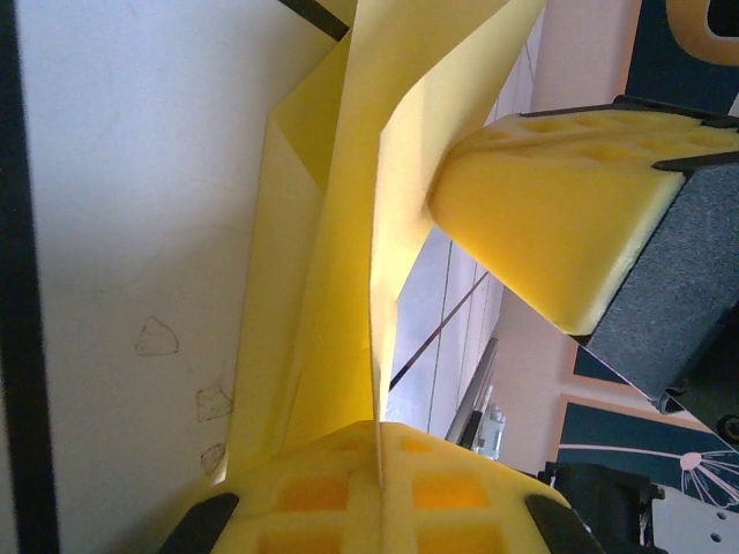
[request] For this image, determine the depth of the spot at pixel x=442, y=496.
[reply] Roughly 7.1cm from the viewpoint.
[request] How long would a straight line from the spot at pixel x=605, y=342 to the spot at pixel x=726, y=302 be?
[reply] Around 2.9cm, point to point.
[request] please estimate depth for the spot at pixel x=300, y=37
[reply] Maybe 7.8cm.
